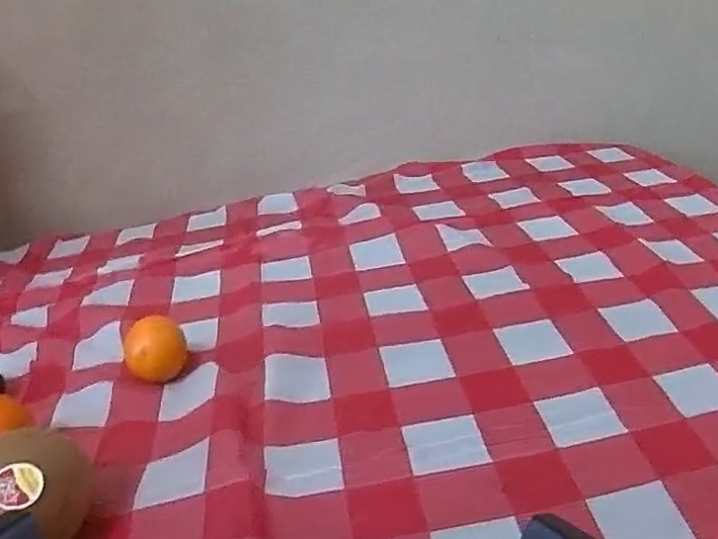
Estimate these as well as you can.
If someone viewed this photo upside down, would the small orange at [152, 349] look higher than the kiwi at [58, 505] to them?
a) no
b) yes
=> a
A horizontal line sweeps up the photo from the bottom edge. Which of the small orange at [152, 349] or the kiwi does it touch first?
a) the kiwi
b) the small orange
=> a
Going by the picture, should the small orange at [152, 349] be shifted left or right to make it less off-centre?
a) left
b) right
=> b
